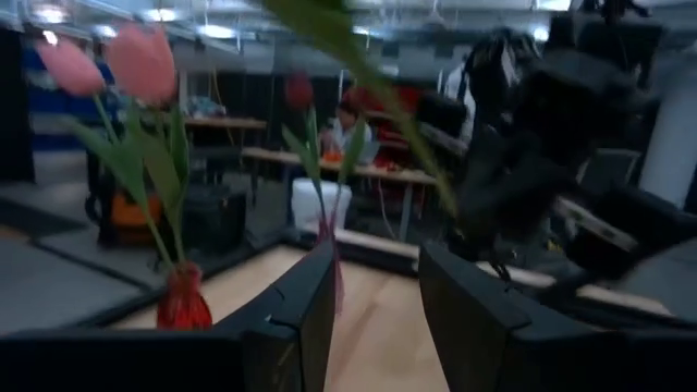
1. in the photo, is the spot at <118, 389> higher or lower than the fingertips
The spot at <118, 389> is lower in the photo.
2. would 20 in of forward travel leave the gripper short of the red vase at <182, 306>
No
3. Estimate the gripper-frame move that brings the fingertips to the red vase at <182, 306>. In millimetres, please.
You'd move 177 mm to the left, 163 mm down and 193 mm forward.
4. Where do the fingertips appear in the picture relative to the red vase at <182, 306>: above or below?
In the picture, the fingertips are above the red vase at <182, 306>.
